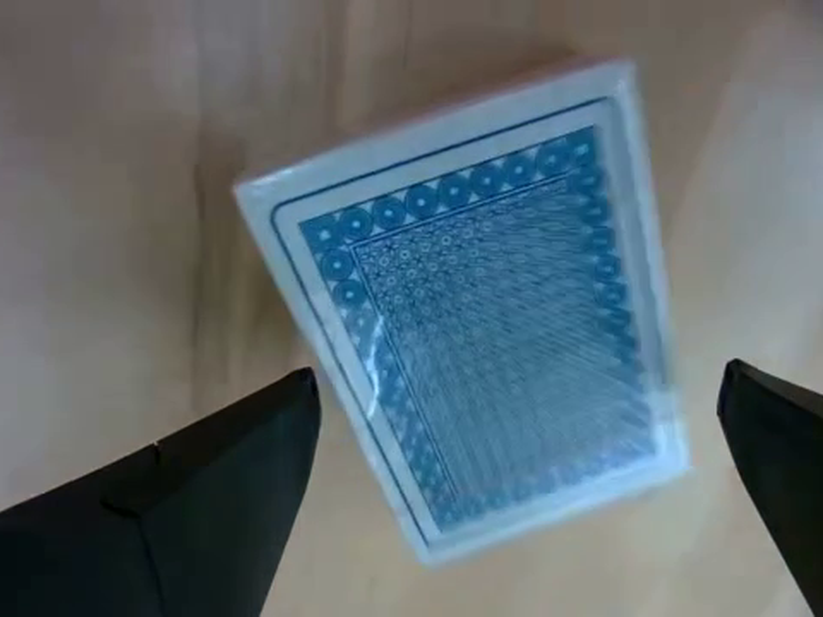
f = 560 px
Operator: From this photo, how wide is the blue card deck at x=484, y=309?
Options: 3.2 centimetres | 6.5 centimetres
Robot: 6.5 centimetres
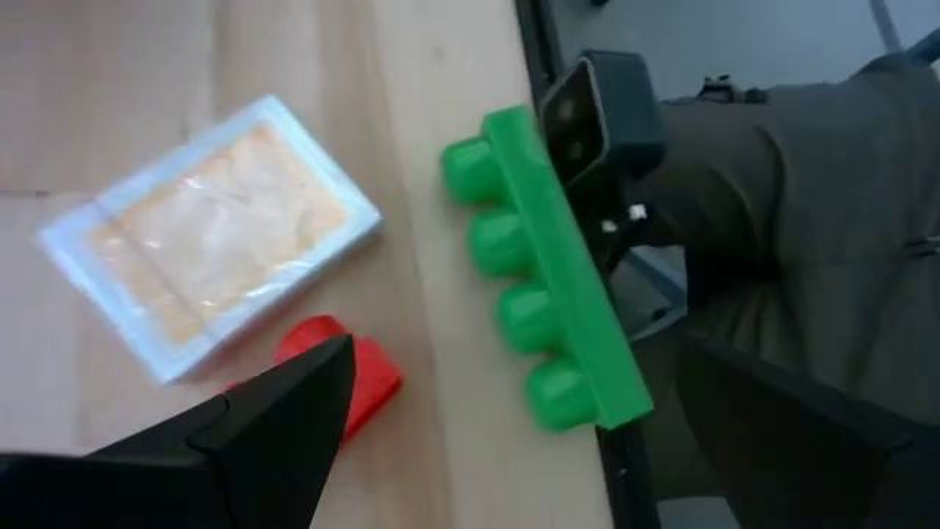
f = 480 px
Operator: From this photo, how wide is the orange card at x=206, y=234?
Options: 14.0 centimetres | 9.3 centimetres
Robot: 9.3 centimetres
